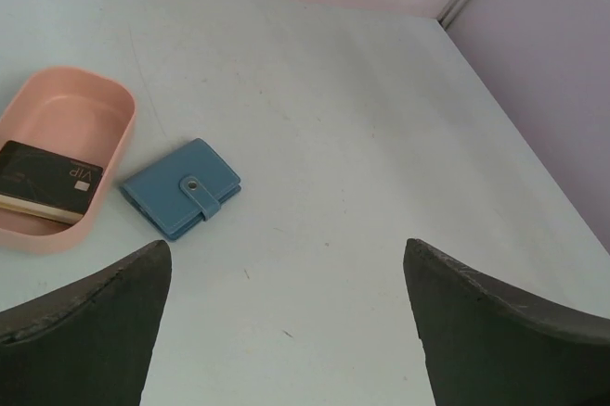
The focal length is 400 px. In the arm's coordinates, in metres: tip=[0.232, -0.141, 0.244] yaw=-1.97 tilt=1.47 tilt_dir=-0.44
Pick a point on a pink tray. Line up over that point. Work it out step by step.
Pink tray: pixel (68, 115)
Going straight down, the gripper lands at: (185, 367)
Error right in the image ~ -0.154 m
Error up in the image ~ 0.234 m
Image right, in the arm's axes = (cos(yaw), sin(yaw)) = (cos(-1.97), sin(-1.97)) = (-0.389, -0.921)
Image up, in the arm's axes = (-sin(yaw), cos(yaw)) = (0.921, -0.389)
Move = error right * image right + error up * image up = -0.154 * (-0.389, -0.921) + 0.234 * (0.921, -0.389) = (0.275, 0.051) m
Goal = tip + move = (0.232, -0.141) + (0.275, 0.051) = (0.507, -0.090) m
Distance to move = sqrt(0.275**2 + 0.051**2) = 0.280 m
Lined up to begin with (within 0.02 m)? 0.280 >= 0.02, so no
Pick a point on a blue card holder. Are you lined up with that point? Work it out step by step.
Blue card holder: pixel (177, 191)
Going straight down, the gripper lands at: (185, 367)
Error right in the image ~ -0.032 m
Error up in the image ~ 0.159 m
Image right, in the arm's axes = (cos(yaw), sin(yaw)) = (cos(-1.97), sin(-1.97)) = (-0.389, -0.921)
Image up, in the arm's axes = (-sin(yaw), cos(yaw)) = (0.921, -0.389)
Move = error right * image right + error up * image up = -0.032 * (-0.389, -0.921) + 0.159 * (0.921, -0.389) = (0.159, -0.032) m
Goal = tip + move = (0.232, -0.141) + (0.159, -0.032) = (0.391, -0.173) m
Distance to move = sqrt(0.159**2 + (-0.032)**2) = 0.162 m
Lined up (within 0.02 m)? 0.162 >= 0.02, so no
